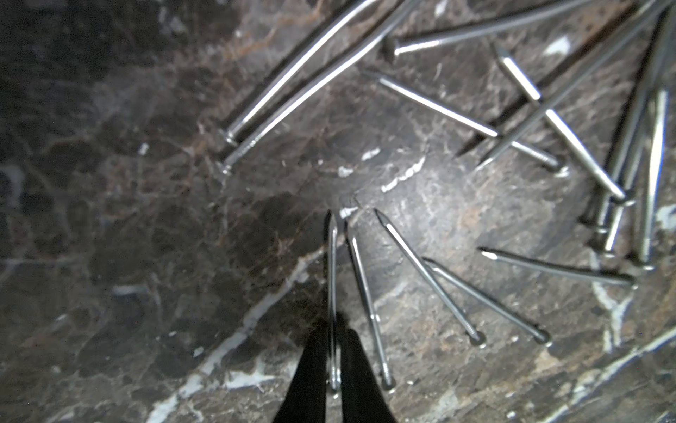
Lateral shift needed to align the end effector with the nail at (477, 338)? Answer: 62 mm right
